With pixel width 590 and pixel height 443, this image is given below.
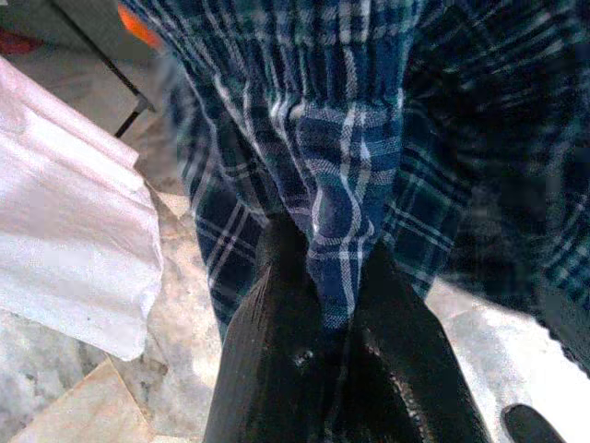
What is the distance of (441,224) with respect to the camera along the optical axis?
4.70 inches

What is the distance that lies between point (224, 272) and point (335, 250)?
2.50 inches

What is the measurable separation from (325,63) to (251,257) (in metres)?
0.065

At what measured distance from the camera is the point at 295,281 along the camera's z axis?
6.2 cm

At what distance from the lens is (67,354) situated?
0.842 meters

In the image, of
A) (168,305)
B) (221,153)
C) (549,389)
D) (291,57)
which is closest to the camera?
(291,57)

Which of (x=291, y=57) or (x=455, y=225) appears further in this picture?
(x=455, y=225)

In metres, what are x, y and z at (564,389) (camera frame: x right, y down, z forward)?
(0.464, 0.295, 0.645)

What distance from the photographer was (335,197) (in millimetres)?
61

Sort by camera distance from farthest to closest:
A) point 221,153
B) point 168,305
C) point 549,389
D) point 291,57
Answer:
point 168,305 → point 549,389 → point 221,153 → point 291,57

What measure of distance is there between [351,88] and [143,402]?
88.3 cm

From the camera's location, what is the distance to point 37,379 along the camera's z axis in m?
0.829

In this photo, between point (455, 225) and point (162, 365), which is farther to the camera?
point (162, 365)

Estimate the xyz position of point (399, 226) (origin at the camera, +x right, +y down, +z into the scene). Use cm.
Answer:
(3.1, 0.2, 11.3)

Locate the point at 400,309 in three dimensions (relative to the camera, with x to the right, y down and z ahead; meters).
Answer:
(0.017, 0.015, 0.060)

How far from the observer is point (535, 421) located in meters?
0.636

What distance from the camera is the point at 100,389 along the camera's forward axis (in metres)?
0.801

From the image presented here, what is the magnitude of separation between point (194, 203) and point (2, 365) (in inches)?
40.60

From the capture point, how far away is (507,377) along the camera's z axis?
668mm

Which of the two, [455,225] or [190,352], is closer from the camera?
[455,225]

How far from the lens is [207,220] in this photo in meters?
0.121

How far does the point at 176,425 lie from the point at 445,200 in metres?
0.807
